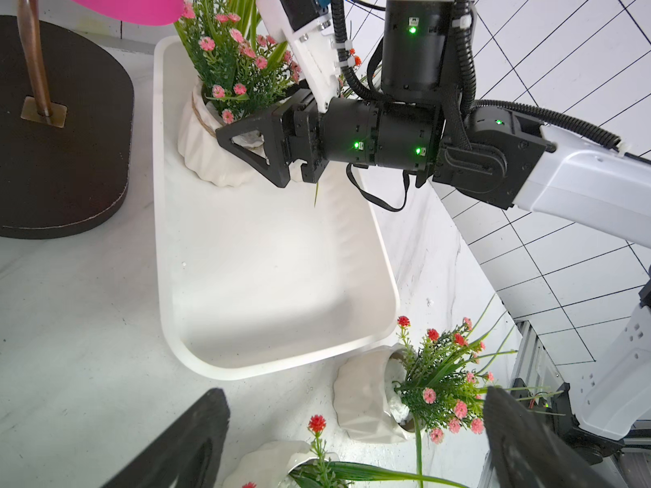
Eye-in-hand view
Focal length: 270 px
- If you push the potted gypsophila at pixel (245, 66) sideways from its right side, as seen from the camera, does it move toward the gripper or away from the gripper?
- away from the gripper
- Coming at the potted gypsophila from the side opposite the gripper: is that from the right or left in the image?
- left
